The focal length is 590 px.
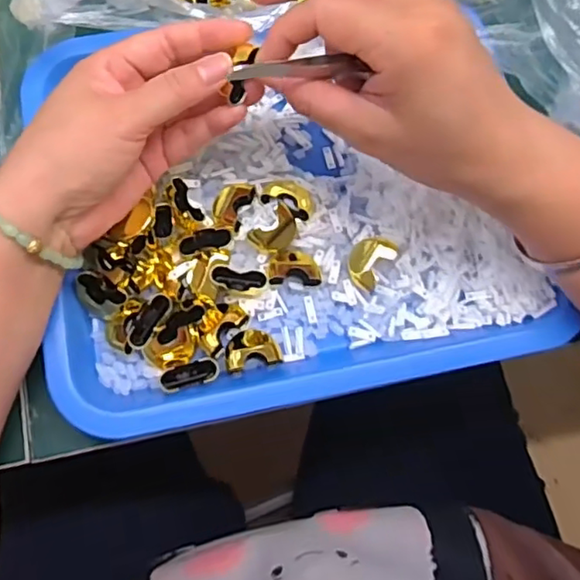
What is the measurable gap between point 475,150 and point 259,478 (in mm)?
690

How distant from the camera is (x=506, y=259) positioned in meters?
0.344

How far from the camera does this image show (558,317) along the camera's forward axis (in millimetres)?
338

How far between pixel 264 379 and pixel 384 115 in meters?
0.153

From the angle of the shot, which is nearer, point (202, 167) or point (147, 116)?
point (147, 116)

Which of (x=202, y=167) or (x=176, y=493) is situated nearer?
(x=202, y=167)

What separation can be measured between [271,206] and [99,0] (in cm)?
17.3

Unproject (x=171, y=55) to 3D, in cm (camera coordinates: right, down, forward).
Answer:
(-6.0, -11.9, 27.6)

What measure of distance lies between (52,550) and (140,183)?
0.399 metres

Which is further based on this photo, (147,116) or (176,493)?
(176,493)

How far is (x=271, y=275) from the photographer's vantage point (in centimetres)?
32.7

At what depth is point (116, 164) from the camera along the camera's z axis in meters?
0.252

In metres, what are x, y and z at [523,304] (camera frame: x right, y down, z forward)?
(0.121, 0.003, 0.342)

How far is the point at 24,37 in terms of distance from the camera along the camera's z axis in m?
0.328

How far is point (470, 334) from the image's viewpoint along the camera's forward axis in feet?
1.126

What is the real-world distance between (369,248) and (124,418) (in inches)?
6.16

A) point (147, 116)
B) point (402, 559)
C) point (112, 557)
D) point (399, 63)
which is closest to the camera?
point (399, 63)

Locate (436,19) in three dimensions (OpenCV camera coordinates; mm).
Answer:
(57, -108, 227)

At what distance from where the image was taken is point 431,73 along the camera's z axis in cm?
23.3

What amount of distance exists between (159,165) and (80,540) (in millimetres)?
405

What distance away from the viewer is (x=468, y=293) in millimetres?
351

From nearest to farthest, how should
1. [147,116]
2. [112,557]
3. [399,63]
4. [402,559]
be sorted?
[399,63] < [147,116] < [402,559] < [112,557]

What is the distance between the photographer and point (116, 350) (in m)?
0.316
